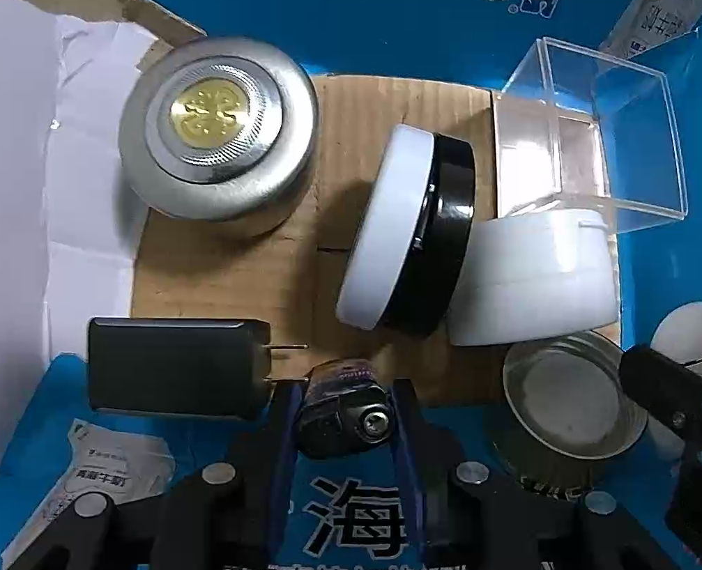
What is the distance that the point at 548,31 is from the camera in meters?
0.156

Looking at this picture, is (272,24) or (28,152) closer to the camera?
(28,152)

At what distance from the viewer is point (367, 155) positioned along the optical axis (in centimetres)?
18.6

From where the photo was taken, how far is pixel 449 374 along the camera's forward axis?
180 millimetres

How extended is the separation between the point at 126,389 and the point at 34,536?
6.3 centimetres

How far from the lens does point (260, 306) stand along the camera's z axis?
17.6 cm

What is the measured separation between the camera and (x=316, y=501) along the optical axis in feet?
0.427

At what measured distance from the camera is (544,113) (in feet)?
0.433

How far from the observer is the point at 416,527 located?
0.239 ft

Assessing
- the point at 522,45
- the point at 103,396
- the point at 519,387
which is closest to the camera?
the point at 103,396

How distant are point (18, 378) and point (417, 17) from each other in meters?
0.219

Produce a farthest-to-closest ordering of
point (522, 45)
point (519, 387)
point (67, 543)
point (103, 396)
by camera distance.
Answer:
point (522, 45) > point (519, 387) > point (103, 396) > point (67, 543)

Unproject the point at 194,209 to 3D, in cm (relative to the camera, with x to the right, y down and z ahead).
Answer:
(-4.8, -2.3, 12.5)

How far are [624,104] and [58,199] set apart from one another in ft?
0.868

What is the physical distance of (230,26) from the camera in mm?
159

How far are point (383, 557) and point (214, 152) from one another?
5.23 inches

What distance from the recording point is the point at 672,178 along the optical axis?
0.138 metres

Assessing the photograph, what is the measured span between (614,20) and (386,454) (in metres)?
0.214

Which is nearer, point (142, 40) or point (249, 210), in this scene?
point (249, 210)

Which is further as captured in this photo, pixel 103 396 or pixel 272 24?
pixel 272 24

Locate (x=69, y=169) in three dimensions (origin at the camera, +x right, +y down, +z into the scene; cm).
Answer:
(-11.4, -4.7, 14.2)

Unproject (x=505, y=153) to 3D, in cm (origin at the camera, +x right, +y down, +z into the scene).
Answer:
(7.4, -6.2, 18.8)

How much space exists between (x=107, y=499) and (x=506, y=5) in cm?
21.4
